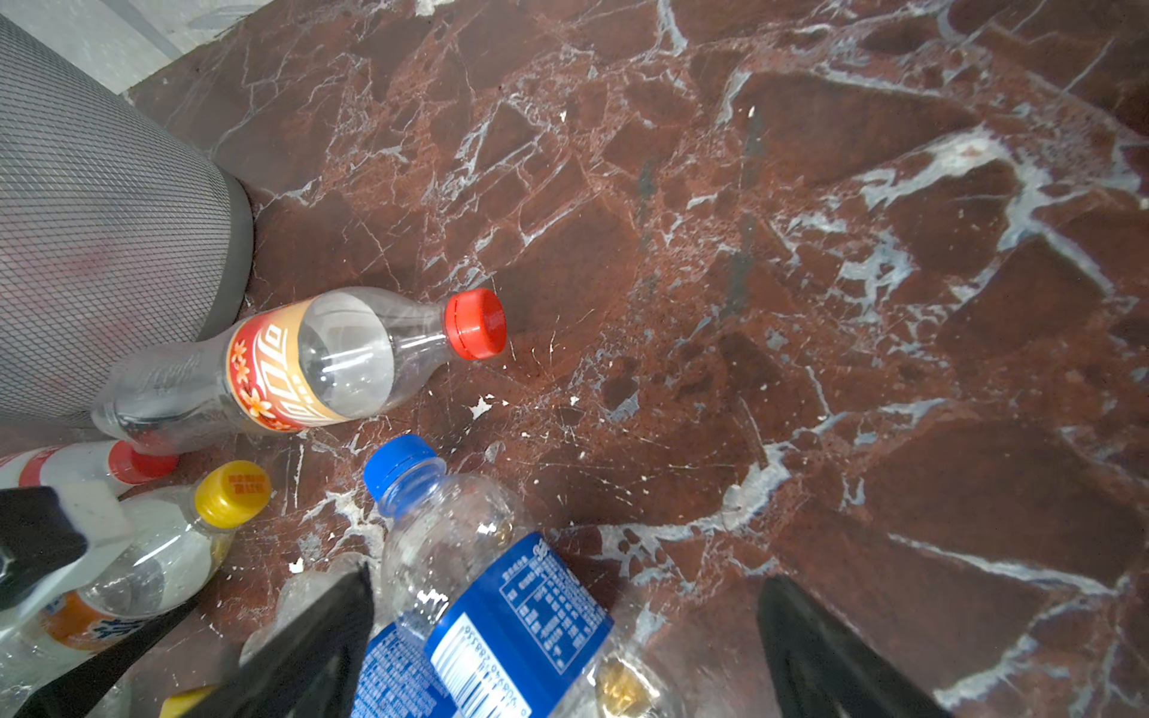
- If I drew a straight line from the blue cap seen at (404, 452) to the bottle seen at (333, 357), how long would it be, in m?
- 0.050 m.
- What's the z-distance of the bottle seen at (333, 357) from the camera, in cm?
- 17.6 cm.
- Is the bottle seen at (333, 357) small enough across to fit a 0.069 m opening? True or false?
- True.
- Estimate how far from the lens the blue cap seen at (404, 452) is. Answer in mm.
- 174 mm.
